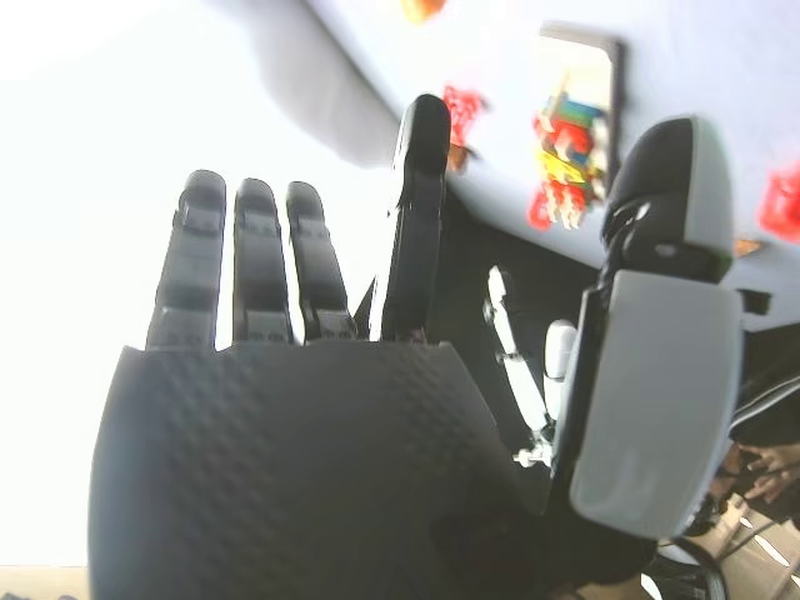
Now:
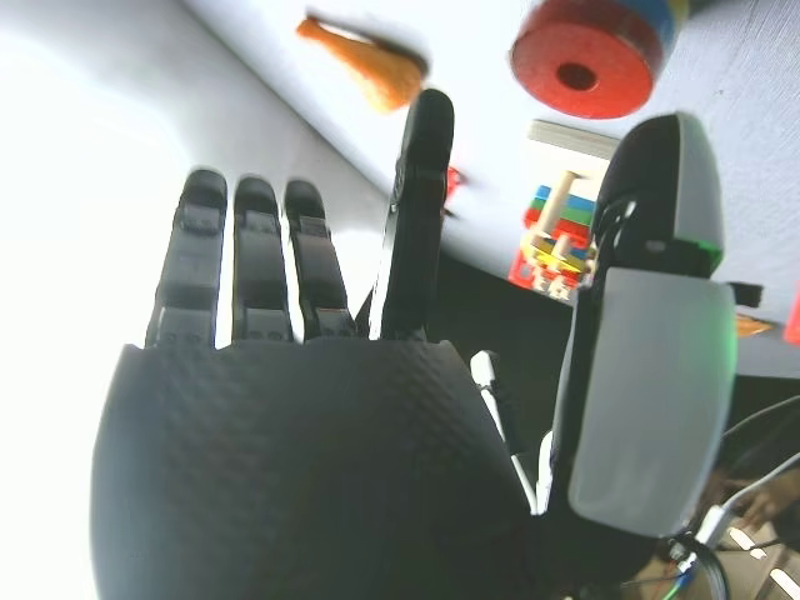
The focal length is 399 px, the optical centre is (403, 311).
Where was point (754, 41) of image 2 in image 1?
out of view
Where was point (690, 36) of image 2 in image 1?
out of view
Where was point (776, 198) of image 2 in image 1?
[741, 86]
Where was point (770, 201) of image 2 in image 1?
[738, 92]
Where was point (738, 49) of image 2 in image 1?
out of view
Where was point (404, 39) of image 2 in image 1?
out of view
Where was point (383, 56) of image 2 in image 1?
out of view
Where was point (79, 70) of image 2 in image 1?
out of view
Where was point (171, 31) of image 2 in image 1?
out of view
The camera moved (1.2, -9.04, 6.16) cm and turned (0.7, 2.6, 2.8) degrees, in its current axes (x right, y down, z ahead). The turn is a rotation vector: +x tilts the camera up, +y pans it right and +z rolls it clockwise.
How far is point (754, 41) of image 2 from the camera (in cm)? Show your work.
Match in image 1: out of view, so can't triangulate
Depth ≈ 11.5 cm
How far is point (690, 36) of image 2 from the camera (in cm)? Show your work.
Match in image 1: out of view, so can't triangulate
Depth ≈ 12.5 cm
